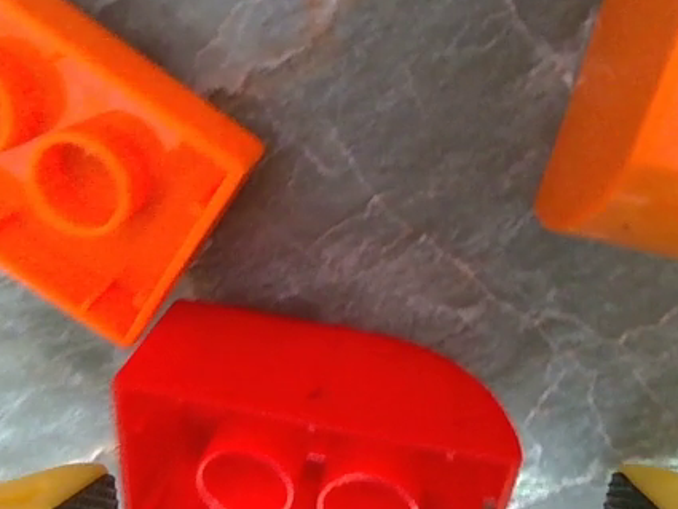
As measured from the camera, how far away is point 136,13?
0.077 meters

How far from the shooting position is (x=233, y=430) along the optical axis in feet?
0.259

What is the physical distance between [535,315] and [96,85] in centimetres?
6.3

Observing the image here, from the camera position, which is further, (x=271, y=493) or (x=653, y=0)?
(x=271, y=493)

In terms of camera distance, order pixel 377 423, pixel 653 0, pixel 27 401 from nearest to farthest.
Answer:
pixel 653 0
pixel 377 423
pixel 27 401

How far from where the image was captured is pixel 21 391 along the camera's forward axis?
0.110 metres

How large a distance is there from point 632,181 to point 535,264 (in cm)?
3.4

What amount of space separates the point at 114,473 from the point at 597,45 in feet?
0.345

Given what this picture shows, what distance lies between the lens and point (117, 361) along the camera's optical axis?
10.3cm

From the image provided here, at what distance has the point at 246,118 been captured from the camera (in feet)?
0.264

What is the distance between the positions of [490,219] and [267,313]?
35 mm

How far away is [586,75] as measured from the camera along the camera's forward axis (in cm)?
6.8

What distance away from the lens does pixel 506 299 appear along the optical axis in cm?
8.5

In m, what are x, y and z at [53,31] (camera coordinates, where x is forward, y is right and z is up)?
(0.066, -0.030, 0.023)

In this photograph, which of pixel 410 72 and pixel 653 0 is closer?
pixel 653 0

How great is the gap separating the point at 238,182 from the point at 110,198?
1.8 cm

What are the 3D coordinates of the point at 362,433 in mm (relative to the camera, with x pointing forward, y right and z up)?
(70, 3, -20)

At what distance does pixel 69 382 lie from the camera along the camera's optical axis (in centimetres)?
10.7

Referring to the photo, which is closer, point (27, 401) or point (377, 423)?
point (377, 423)

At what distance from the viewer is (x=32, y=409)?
0.365ft

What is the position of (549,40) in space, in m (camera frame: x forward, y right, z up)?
(0.070, 0.024, 0.024)

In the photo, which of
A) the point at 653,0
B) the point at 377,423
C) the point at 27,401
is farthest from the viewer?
the point at 27,401
